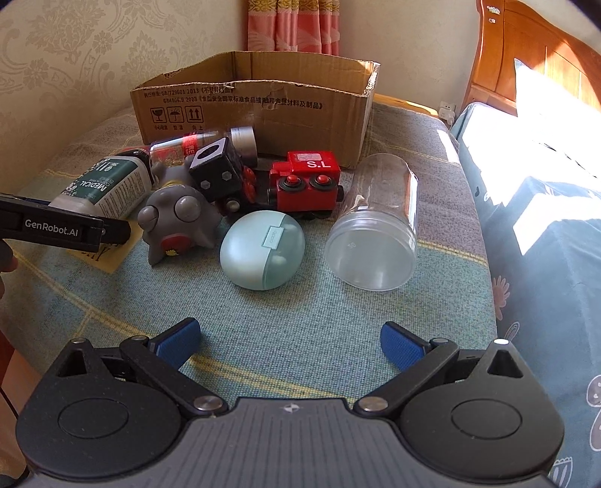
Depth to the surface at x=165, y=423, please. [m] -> 0.047 meters
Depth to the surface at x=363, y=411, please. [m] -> 0.055 meters
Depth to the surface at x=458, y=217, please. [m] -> 0.220 meters
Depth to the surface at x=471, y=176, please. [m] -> 0.865 meters
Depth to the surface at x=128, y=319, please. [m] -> 0.153 meters
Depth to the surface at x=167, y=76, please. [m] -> 0.277 meters
